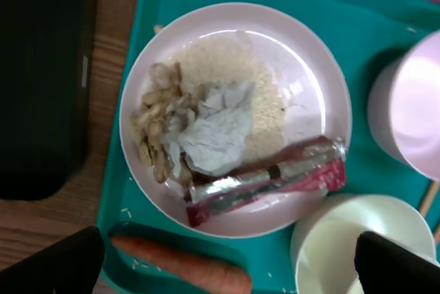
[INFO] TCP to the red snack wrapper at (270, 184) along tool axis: 88 mm
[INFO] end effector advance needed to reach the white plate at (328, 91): 155 mm
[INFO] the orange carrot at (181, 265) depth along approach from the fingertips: 83 mm
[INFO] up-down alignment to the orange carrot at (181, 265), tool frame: down: 112 mm
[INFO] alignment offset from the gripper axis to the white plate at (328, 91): right: 84 mm, up: 16 mm
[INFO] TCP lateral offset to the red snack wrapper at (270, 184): right: 29 mm
